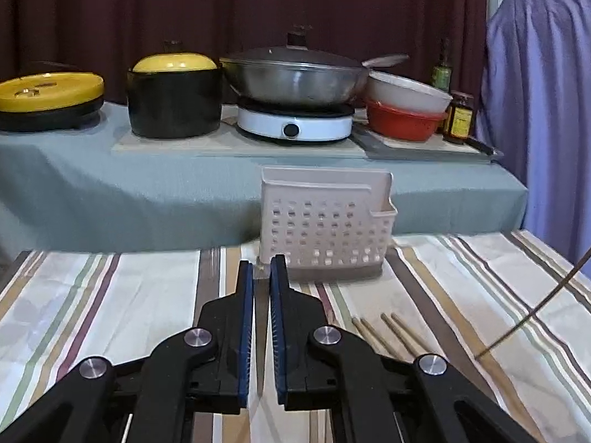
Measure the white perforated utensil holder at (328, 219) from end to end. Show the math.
Real size ≈ 15.1 cm
Edge pixels: (327, 277), (330, 168)
Size in pixels = √((330 − 327)² + (277 − 168)²) = 109 px
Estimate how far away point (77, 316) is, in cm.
35.3
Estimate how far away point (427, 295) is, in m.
0.425
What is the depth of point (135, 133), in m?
0.699
